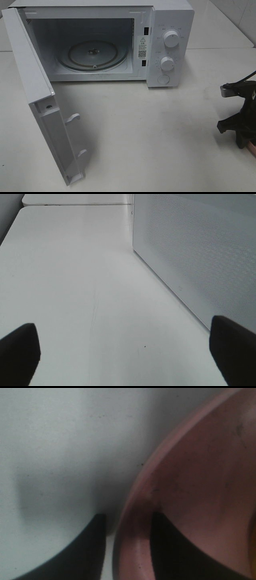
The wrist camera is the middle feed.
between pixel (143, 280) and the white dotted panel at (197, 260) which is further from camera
pixel (143, 280)
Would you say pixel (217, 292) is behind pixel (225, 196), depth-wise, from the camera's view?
yes
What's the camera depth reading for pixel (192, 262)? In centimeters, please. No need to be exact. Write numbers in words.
thirty-seven centimetres
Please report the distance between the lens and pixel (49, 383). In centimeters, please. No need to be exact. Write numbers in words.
thirty-five centimetres
